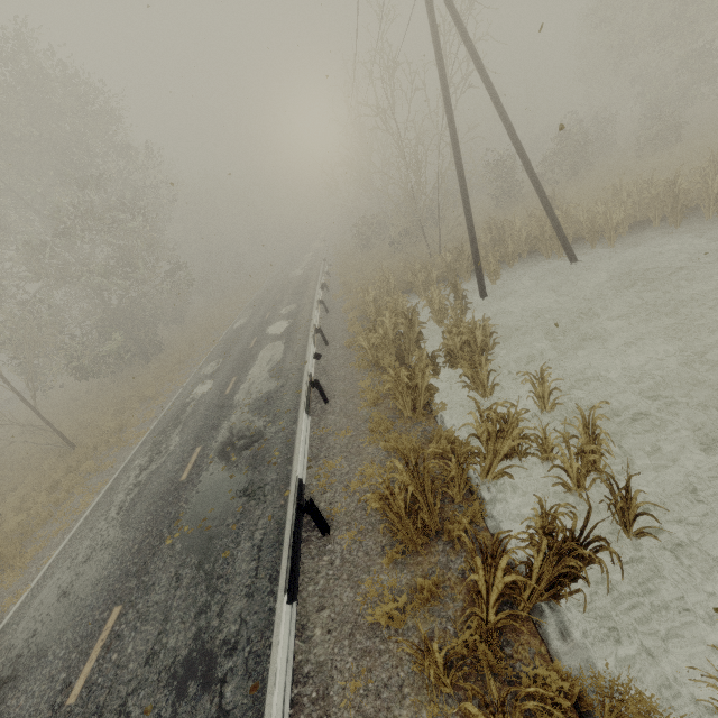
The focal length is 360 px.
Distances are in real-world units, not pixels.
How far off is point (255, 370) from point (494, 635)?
1365 centimetres

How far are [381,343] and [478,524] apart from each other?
21.9 ft

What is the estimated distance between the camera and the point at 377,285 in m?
18.6

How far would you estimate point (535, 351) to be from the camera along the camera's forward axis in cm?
1060

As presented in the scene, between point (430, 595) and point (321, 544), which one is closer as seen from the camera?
point (430, 595)

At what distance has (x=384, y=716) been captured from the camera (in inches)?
174

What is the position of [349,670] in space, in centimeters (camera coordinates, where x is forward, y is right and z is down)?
(498, -13, 432)

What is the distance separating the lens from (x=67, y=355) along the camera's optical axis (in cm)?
1975

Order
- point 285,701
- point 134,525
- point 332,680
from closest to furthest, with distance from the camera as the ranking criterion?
1. point 285,701
2. point 332,680
3. point 134,525

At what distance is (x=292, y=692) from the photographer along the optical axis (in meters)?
4.96

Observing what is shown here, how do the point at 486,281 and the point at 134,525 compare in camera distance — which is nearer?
the point at 134,525

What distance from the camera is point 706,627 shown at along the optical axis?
445 cm

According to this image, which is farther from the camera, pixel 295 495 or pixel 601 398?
pixel 601 398

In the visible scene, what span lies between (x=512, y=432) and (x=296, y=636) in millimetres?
5099

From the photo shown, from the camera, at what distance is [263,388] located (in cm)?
1409

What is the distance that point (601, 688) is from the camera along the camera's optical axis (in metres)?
3.72

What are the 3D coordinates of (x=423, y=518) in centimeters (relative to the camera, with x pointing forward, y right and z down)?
(597, 107, 266)

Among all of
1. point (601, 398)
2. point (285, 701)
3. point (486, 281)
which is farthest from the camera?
point (486, 281)

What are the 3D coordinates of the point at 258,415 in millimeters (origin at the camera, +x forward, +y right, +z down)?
(12242, -3424, 1932)

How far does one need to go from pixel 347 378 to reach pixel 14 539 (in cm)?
1147

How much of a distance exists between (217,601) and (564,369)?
946 cm

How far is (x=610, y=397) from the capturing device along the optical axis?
8.09 m
